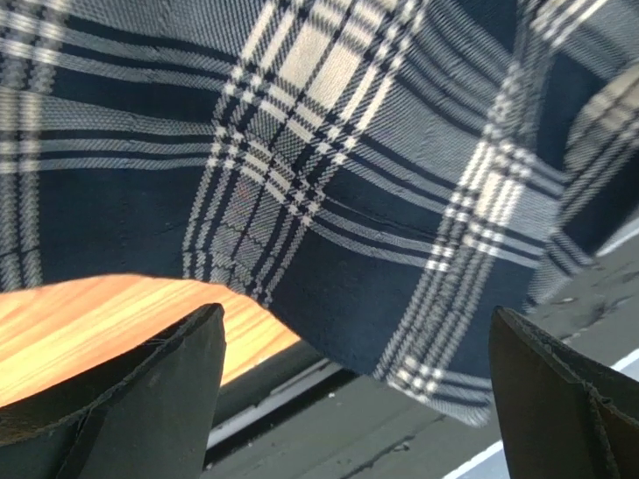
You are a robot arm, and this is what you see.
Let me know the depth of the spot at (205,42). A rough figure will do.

164 mm

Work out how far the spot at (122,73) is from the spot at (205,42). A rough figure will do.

25 mm

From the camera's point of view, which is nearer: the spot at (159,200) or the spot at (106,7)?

The spot at (106,7)

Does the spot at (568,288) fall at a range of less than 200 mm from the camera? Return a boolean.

False

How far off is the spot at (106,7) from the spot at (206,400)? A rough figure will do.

104 mm

